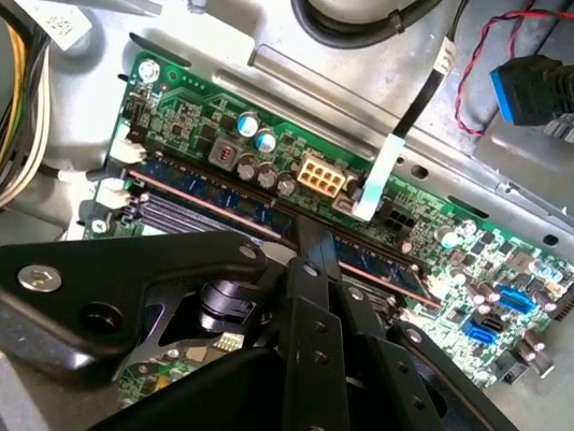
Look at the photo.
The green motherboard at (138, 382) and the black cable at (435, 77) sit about 8.5 inches from each other.
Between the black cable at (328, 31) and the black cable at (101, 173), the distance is 4.3 inches.
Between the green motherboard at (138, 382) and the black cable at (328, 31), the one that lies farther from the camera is the green motherboard.
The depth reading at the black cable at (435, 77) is 6.8 inches.
